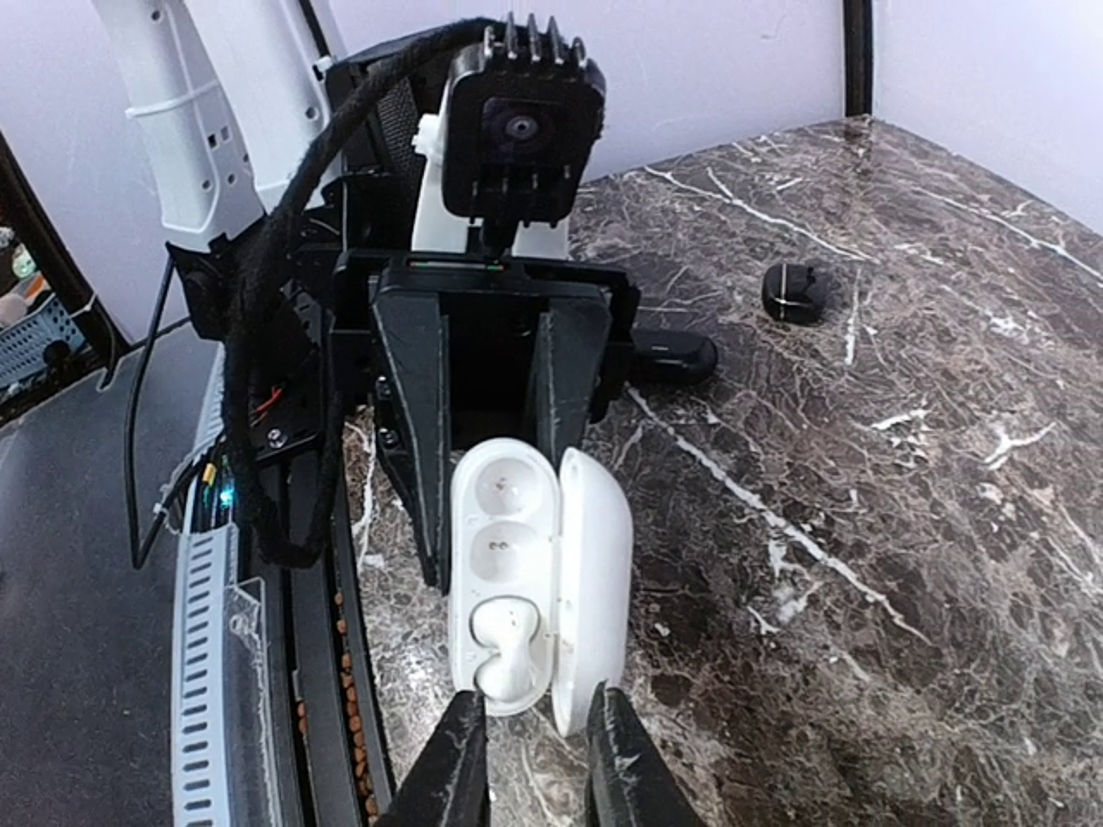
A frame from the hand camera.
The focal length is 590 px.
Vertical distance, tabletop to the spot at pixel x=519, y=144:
20.6 cm
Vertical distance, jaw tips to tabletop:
15.0 cm
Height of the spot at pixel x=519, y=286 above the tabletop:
15.7 cm
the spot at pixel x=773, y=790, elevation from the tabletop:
0.0 cm
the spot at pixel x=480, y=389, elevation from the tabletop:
12.3 cm
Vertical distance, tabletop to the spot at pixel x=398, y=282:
16.9 cm
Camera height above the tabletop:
25.1 cm
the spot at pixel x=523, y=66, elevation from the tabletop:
22.6 cm
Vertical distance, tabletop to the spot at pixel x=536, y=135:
20.7 cm
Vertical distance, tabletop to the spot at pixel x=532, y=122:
21.1 cm
